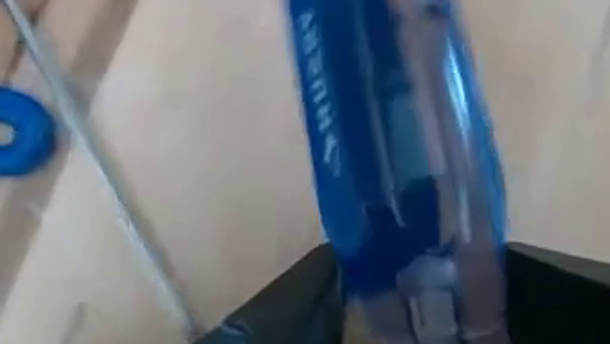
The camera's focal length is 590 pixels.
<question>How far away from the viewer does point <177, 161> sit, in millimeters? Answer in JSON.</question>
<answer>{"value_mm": 107}</answer>
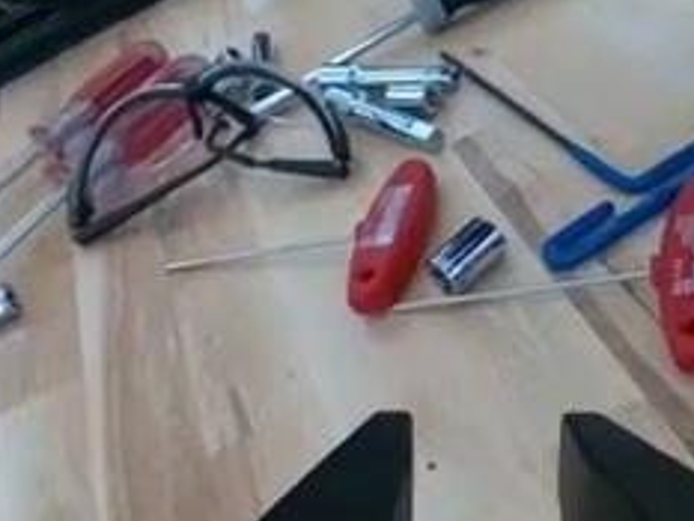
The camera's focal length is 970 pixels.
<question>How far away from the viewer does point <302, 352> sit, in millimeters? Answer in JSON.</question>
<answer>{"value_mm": 352}</answer>
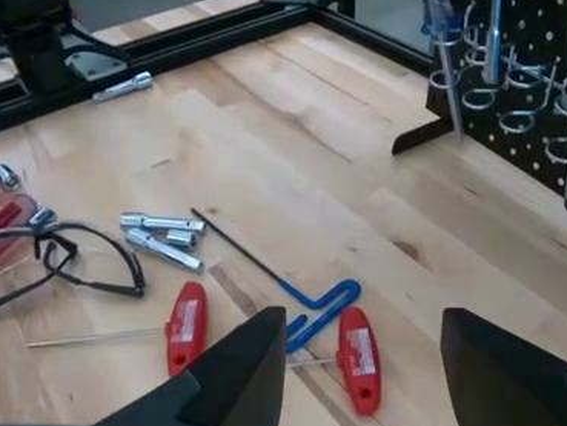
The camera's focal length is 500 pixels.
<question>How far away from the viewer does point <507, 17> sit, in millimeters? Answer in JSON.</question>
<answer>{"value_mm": 360}</answer>
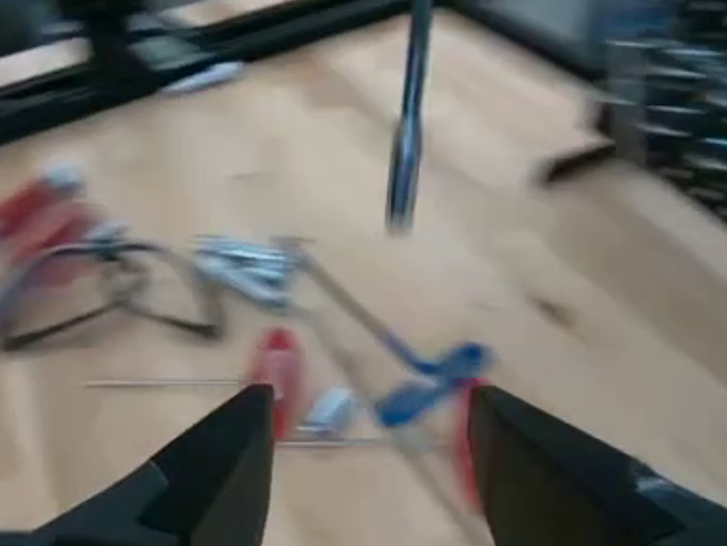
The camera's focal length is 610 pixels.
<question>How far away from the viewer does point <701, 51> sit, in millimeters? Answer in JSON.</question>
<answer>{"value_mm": 360}</answer>
